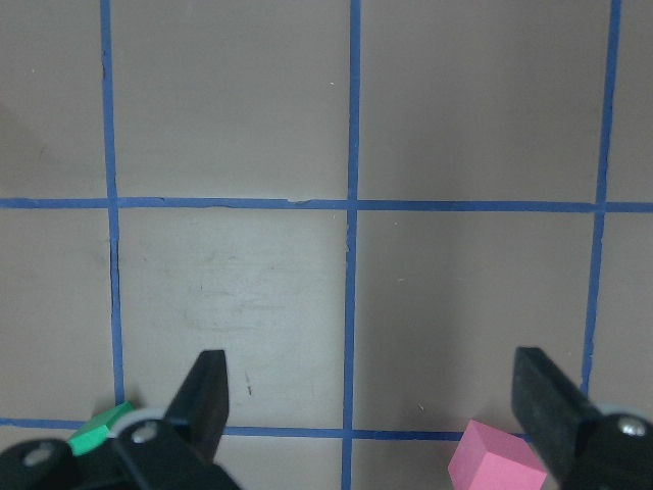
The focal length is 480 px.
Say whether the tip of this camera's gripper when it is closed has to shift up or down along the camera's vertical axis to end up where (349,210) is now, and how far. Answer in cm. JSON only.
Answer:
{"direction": "up", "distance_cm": 7.1}

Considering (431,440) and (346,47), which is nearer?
(346,47)

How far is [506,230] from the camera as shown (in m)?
0.467

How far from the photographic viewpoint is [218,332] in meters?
0.490

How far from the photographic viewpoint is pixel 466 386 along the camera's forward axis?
0.487m

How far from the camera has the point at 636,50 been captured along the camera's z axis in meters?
0.442

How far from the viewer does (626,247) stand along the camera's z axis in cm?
46.5

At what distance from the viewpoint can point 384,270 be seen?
47.6cm

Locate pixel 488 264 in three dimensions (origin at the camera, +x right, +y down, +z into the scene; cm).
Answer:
(15.1, 2.1, 47.1)

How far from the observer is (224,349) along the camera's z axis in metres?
0.492

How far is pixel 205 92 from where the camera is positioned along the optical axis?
0.461 metres

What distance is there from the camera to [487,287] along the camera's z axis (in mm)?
474

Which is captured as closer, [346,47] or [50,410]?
[346,47]

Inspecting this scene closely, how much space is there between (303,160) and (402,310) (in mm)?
179

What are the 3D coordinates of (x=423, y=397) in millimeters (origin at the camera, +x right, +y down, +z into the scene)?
(92, 159, 491)

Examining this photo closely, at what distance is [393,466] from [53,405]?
366 mm

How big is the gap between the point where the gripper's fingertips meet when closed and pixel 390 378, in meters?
0.348

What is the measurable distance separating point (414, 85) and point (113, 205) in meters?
0.318

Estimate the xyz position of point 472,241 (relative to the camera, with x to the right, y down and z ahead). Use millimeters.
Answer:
(136, -2, 469)

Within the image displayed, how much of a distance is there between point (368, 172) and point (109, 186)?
0.845 ft

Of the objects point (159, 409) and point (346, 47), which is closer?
point (346, 47)

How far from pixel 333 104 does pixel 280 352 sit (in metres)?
0.253

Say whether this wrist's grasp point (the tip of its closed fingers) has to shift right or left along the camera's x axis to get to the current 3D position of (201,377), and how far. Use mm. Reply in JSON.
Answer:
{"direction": "left", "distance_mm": 46}

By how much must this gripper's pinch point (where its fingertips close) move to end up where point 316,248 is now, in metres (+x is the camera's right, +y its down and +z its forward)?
(-0.029, -0.033, 0.316)

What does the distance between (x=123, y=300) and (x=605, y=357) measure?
492mm
